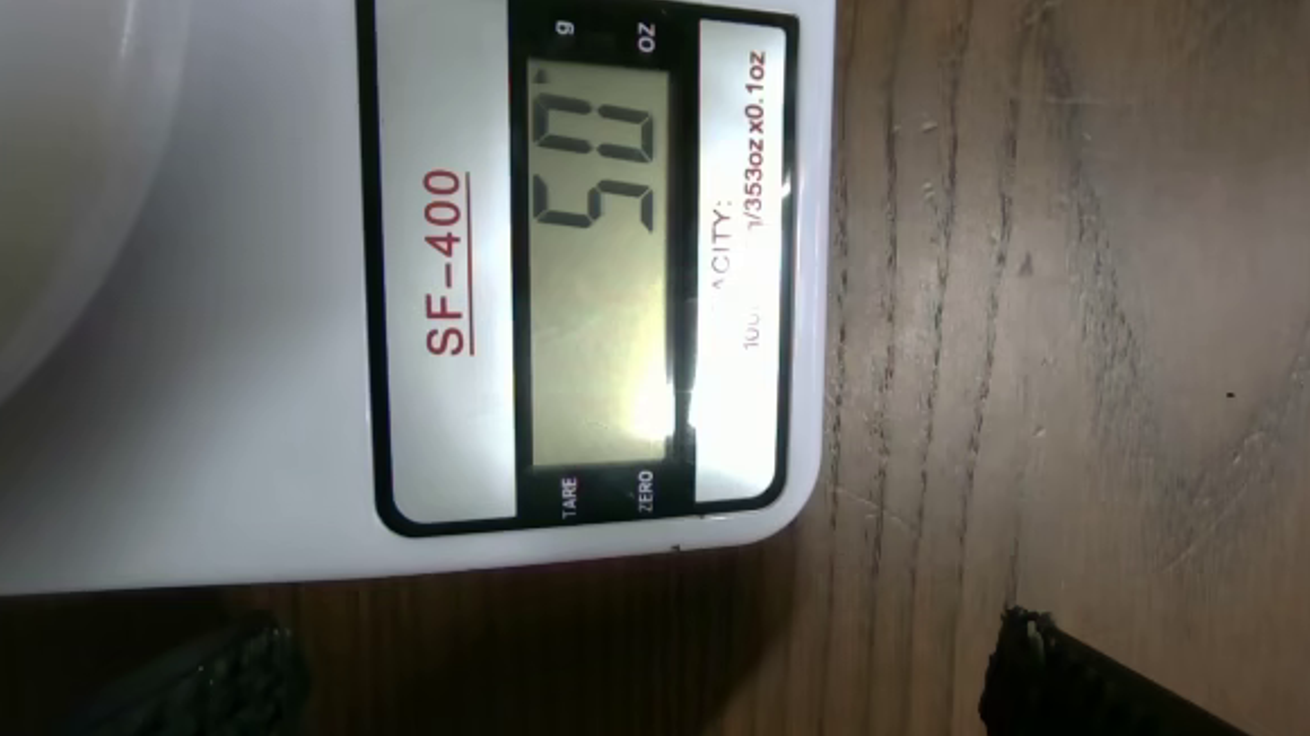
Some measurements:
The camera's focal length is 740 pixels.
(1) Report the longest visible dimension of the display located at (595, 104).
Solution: close to 0.051m
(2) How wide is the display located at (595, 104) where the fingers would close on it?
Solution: About 0.018m across.
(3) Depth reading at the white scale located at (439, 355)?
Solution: Looks like 0.091m.
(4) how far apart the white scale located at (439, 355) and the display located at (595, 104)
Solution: My estimate is 0.037m.
